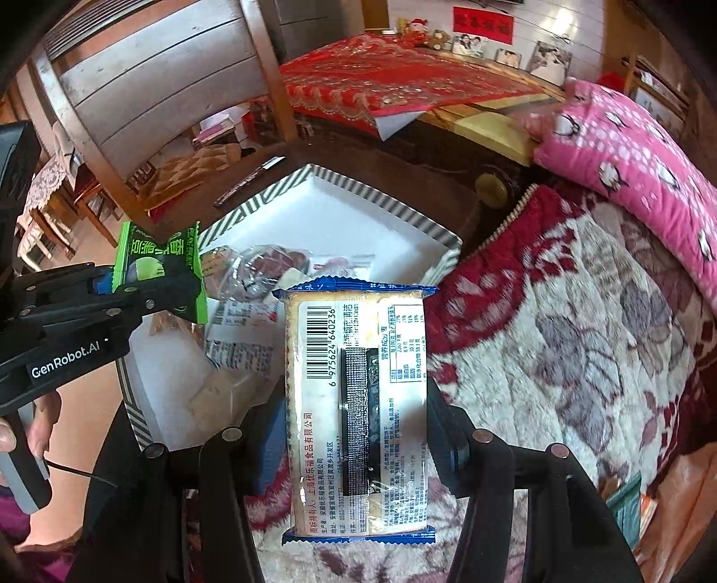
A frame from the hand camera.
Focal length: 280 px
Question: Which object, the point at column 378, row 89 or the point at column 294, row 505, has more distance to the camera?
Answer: the point at column 378, row 89

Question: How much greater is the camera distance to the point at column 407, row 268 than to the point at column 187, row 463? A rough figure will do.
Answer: 0.19 m

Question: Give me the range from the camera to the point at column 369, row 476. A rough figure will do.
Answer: 0.09 m

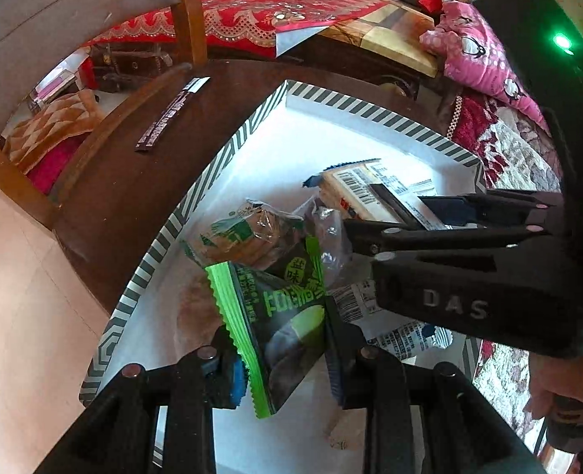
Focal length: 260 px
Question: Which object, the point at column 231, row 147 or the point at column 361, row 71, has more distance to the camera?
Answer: the point at column 361, row 71

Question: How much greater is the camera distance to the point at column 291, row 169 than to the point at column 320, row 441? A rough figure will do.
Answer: 0.09 m

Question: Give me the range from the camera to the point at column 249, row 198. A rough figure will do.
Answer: 0.20 m

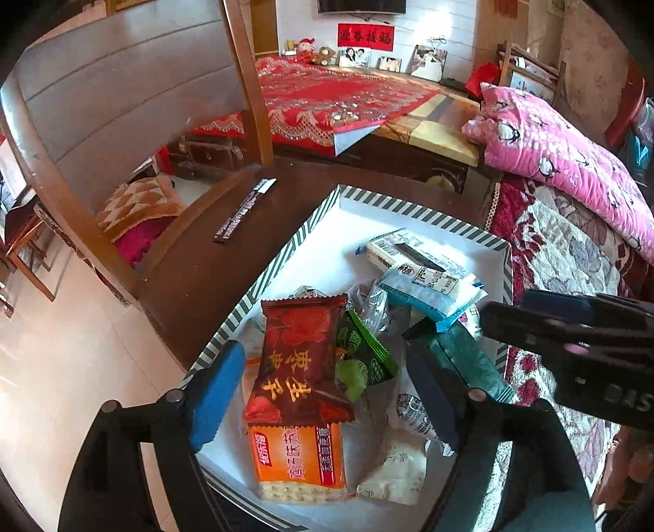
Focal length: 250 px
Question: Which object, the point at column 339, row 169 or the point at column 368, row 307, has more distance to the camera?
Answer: the point at column 339, row 169

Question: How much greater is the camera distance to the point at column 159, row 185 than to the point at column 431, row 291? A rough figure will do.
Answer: 0.54 m

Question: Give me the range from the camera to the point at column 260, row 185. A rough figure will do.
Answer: 0.36 m

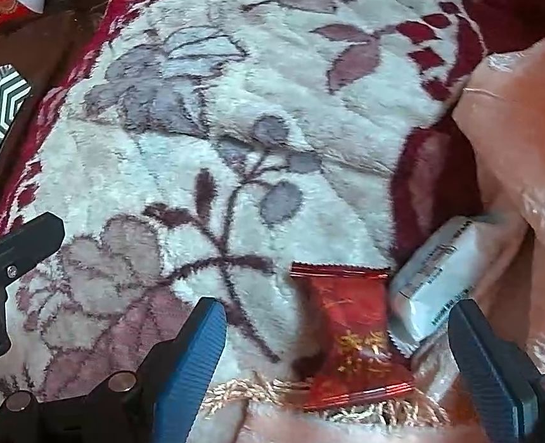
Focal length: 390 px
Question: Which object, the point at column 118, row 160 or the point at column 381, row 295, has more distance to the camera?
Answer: the point at column 118, row 160

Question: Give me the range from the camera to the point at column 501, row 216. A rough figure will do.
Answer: 0.17 m

